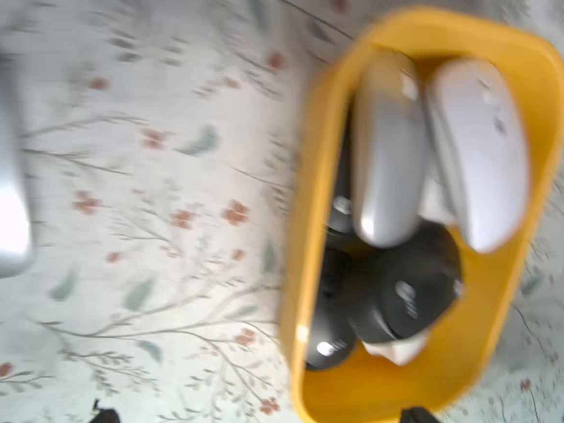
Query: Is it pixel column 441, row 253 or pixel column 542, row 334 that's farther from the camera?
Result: pixel column 542, row 334
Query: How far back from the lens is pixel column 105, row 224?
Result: ~19.5 cm
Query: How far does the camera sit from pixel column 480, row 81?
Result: ~20.0 cm
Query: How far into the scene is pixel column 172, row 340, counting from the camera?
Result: ~22.8 cm
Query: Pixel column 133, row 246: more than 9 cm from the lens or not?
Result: yes
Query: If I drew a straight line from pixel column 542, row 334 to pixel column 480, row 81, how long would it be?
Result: ~31.8 cm
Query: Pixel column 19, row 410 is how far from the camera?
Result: ~20.1 cm
